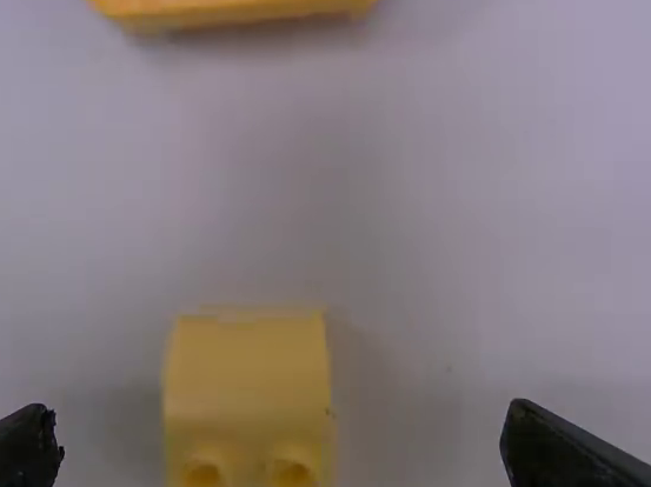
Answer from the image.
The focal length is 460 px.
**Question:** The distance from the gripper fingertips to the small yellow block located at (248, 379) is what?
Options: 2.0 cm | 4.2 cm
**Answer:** 2.0 cm

